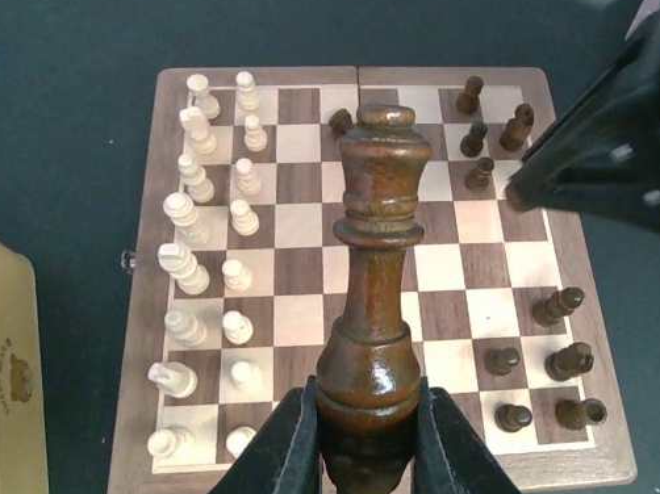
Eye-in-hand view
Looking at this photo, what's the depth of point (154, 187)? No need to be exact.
about 34 cm
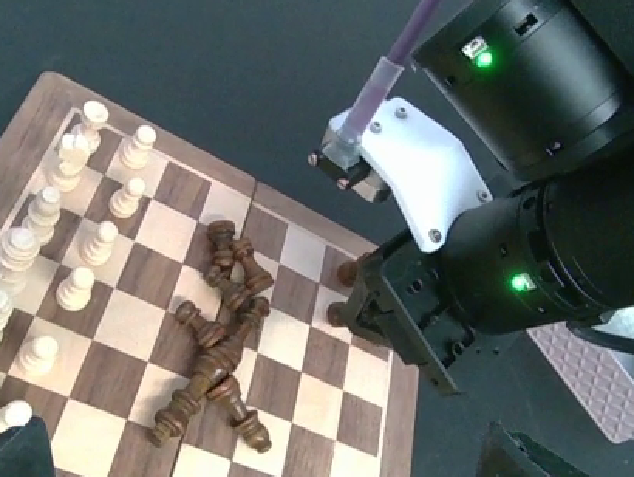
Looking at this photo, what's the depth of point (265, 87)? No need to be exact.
about 47 cm
